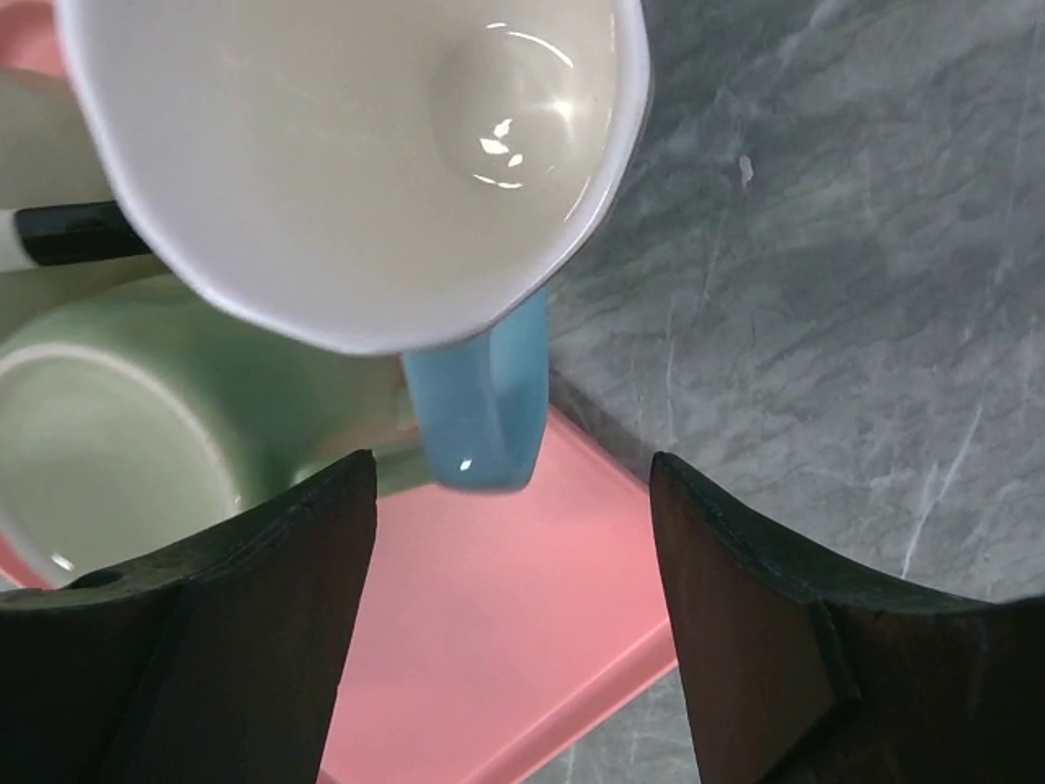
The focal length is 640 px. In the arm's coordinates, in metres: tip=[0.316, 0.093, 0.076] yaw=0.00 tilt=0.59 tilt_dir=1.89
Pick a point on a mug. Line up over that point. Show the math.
Mug: at (157, 415)
Spot straight below the gripper: (563, 381)
Offset right in the image ≈ -0.070 m
Offset up in the image ≈ 0.016 m, after correcting for the viewing angle (in raw pixels, the point is below the landing spot)
Image right, in the arm's axes = (cos(yaw), sin(yaw)) = (cos(0.00), sin(0.00)) = (1.000, 0.000)
Image up, in the arm's axes = (-sin(yaw), cos(yaw)) = (0.000, 1.000)
Move = offset right * image right + offset up * image up = -0.070 * (1.000, 0.000) + 0.016 * (0.000, 1.000) = (-0.070, 0.016) m
Target = tip + move = (0.316, 0.093) + (-0.070, 0.016) = (0.246, 0.109) m
Distance to move = sqrt((-0.070)^2 + 0.016^2) = 0.072 m
Lined up to begin with (within 0.02 m)? 0.072 >= 0.02, so no
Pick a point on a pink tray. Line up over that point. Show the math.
Pink tray: at (513, 624)
Spot straight below the gripper: (563, 381)
Offset right in the image ≈ -0.017 m
Offset up in the image ≈ -0.098 m
Image right, in the arm's axes = (cos(yaw), sin(yaw)) = (cos(0.00), sin(0.00)) = (1.000, 0.000)
Image up, in the arm's axes = (-sin(yaw), cos(yaw)) = (0.000, 1.000)
Move = offset right * image right + offset up * image up = -0.017 * (1.000, 0.000) + (-0.098) * (0.000, 1.000) = (-0.017, -0.098) m
Target = tip + move = (0.316, 0.093) + (-0.017, -0.098) = (0.299, -0.005) m
Distance to move = sqrt((-0.017)^2 + (-0.098)^2) = 0.099 m
Lined up to begin with (within 0.02 m)? 0.099 >= 0.02, so no
